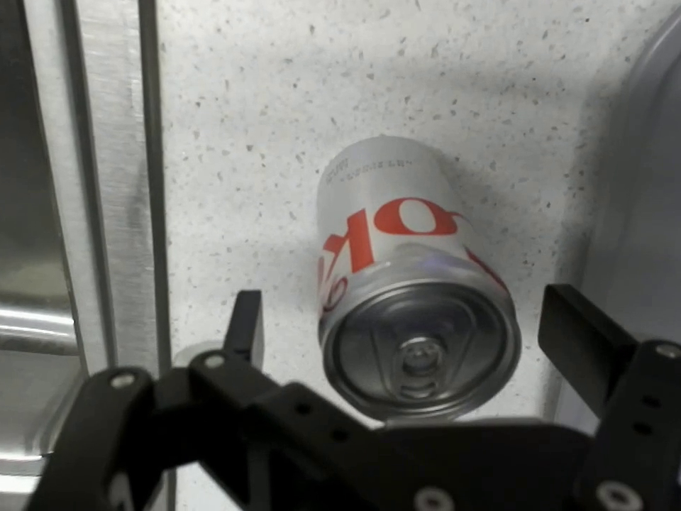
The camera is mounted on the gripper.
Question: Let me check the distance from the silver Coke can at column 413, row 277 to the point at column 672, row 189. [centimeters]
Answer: 16.4 centimeters

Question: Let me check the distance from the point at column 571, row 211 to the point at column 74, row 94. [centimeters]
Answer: 22.0 centimeters

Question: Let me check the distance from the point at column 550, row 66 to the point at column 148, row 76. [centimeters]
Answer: 15.7 centimeters

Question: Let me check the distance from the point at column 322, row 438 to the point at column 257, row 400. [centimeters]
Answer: 1.6 centimeters

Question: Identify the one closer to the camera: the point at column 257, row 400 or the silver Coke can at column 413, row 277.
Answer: The point at column 257, row 400

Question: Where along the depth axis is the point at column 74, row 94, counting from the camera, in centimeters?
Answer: 20.3 centimeters

